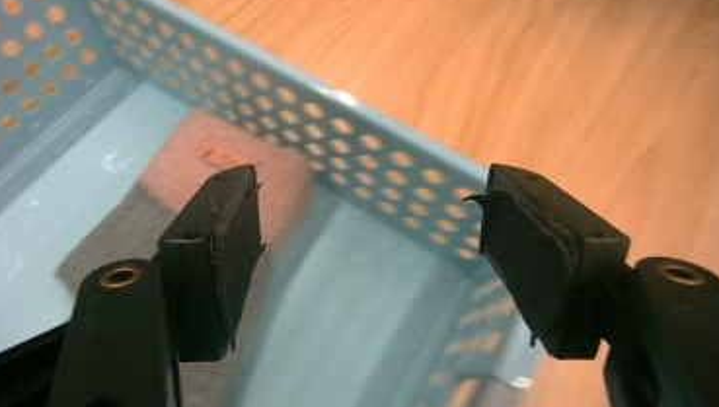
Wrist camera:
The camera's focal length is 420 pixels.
how far pixel (47, 355) from the cloth @ (191, 166)
In millimeters, please. Roughly is fine. Tell me briefly.
Just about 161 millimeters.
Tell me how far it is between pixel (589, 133) and pixel (595, 49). In millimeters, please. Roughly is fine. Tell me briefly.
Roughly 73 millimeters.
Could you check which is nearer to the camera, pixel (18, 57) or pixel (632, 392)? Tell me briefly.
Pixel (632, 392) is nearer the lens.
Which is closest to the camera between pixel (47, 355) and the cloth @ (191, 166)? Tell me briefly.
It's pixel (47, 355).
Give me the depth of pixel (589, 133). In millimeters, please. Roughly is fine. Tell me briefly.
The depth is 273 millimeters.
Taking depth into account, what's the distance between pixel (437, 308) and pixel (632, 392)? In millimeters, please. Roughly is fine. Tell me briefly.
About 157 millimeters, straight-line.
Please tell me the depth of pixel (595, 49) as seen from the camera. In millimeters, please. Roughly is fine. Tell me briefly.
About 303 millimeters from the camera.
